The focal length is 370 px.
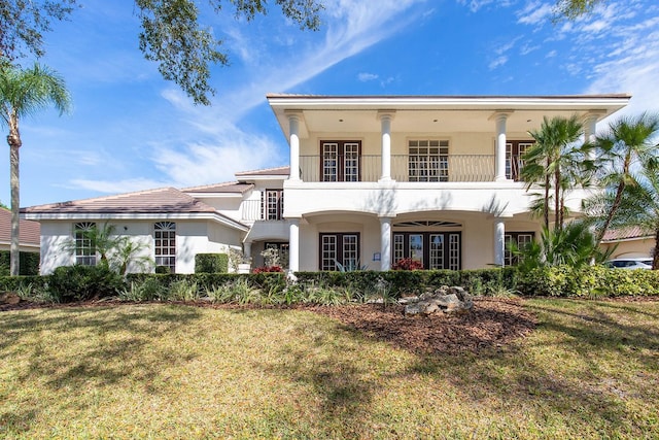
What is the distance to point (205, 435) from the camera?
4.10 metres

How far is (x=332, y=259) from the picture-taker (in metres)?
16.5

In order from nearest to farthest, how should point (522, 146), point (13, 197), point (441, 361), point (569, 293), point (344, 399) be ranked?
1. point (344, 399)
2. point (441, 361)
3. point (569, 293)
4. point (13, 197)
5. point (522, 146)

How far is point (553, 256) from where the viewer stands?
10.7 metres

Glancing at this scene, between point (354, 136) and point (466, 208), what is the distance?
19.0ft

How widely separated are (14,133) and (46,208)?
120 inches

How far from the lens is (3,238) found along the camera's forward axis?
19891mm

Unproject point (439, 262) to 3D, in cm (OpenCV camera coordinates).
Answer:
(494, 190, 1655)

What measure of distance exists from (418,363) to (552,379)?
1807 mm

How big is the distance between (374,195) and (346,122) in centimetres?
335

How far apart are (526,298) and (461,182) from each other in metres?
5.22

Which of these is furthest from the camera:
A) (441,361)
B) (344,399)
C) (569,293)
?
(569,293)

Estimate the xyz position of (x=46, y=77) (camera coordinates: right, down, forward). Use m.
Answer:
(-10.66, -5.36, 13.87)

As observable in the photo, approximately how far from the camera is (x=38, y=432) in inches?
166

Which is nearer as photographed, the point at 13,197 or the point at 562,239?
the point at 562,239

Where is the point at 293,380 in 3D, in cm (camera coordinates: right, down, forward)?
(-51, 229, 523)

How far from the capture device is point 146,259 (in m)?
13.9

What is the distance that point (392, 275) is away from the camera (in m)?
10.5

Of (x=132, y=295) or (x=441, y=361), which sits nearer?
(x=441, y=361)

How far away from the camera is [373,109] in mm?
13469

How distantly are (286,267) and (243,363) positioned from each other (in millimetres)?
10652

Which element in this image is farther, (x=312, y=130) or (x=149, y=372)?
(x=312, y=130)

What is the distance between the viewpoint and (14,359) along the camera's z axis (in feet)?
19.8
